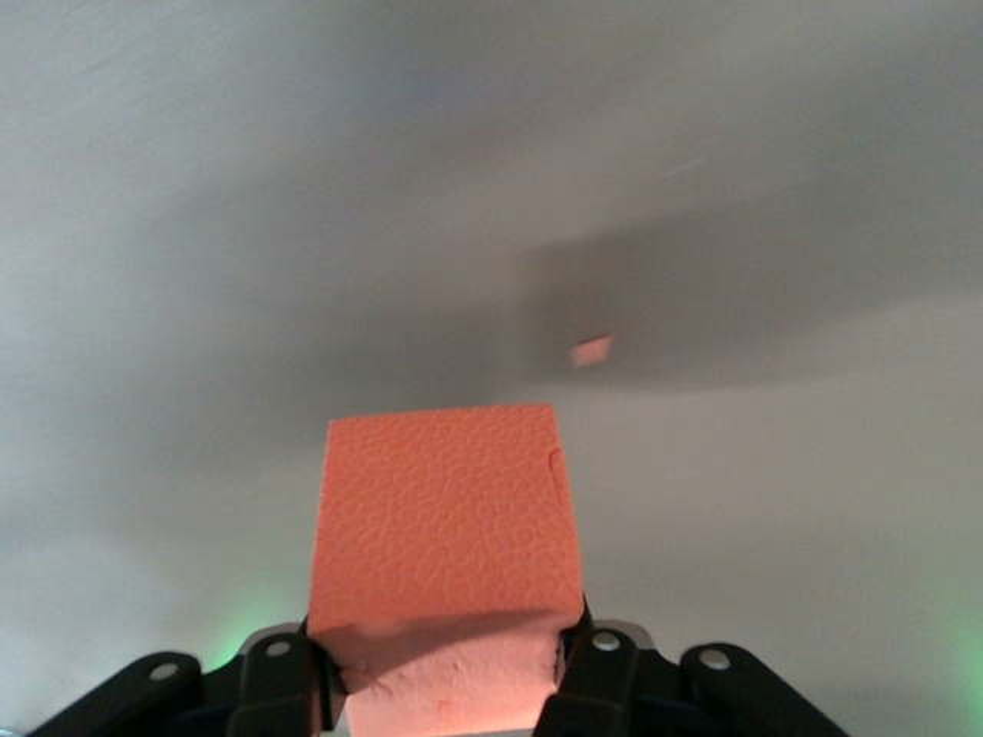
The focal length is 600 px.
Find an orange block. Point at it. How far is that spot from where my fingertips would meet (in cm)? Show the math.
Where the fingertips would meet: at (456, 587), depth ≈ 16.4 cm
Orange block: at (446, 587), depth ≈ 11.5 cm
Forward = object depth − fingertip depth = 11.5 − 16.4 = -4.9 cm
Right of the fingertips ≈ 0.1 cm
Down from the fingertips ≈ -1.8 cm
Total distance = √(forward² + right² + down²) = √((-4.9)² + 0.1² + (-1.8)²) = 5.2 cm
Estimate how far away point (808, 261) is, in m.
0.190
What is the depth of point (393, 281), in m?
0.225
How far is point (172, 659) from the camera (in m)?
0.108
